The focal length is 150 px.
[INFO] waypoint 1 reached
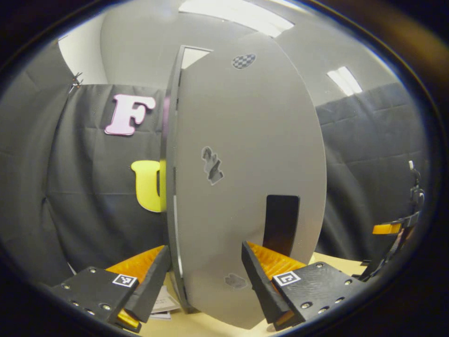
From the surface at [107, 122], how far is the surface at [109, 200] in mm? 529
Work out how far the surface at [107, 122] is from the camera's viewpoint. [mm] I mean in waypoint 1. 644
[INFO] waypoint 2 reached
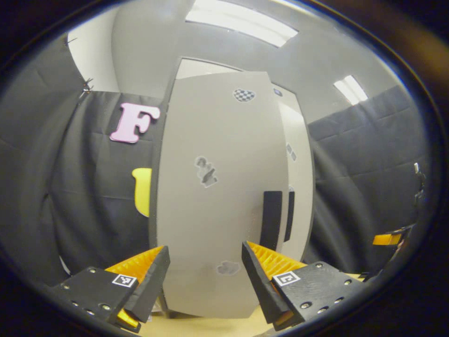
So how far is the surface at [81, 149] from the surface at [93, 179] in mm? 229
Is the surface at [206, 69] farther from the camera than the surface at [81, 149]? no
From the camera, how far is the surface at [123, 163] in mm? 743
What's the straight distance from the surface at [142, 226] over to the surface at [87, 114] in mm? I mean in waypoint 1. 847
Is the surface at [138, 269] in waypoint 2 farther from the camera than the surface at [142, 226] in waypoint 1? no
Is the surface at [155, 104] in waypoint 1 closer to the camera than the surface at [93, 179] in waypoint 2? no
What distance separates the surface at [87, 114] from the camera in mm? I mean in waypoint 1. 548
